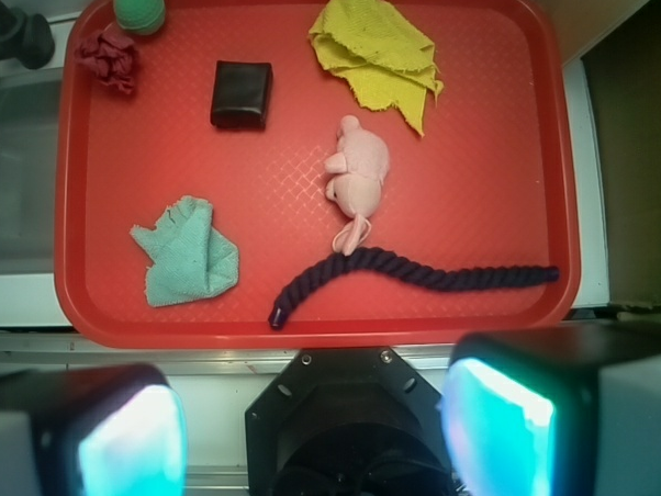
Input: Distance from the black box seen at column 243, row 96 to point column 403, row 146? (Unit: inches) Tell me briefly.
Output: My estimate is 5.0 inches.
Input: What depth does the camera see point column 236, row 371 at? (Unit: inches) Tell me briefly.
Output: That's 10.6 inches.
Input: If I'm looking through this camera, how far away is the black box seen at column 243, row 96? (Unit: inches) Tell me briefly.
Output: About 10.3 inches from the camera.
